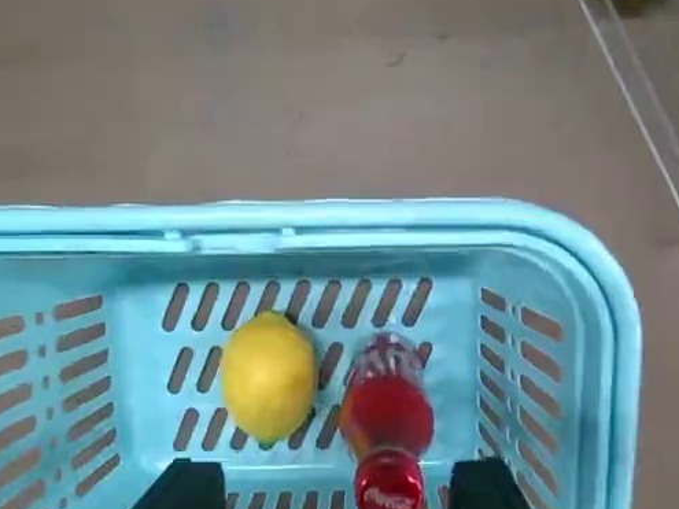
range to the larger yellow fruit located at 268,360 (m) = 0.337
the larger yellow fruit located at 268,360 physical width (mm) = 71
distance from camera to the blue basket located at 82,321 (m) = 0.341
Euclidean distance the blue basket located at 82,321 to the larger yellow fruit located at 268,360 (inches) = 4.9
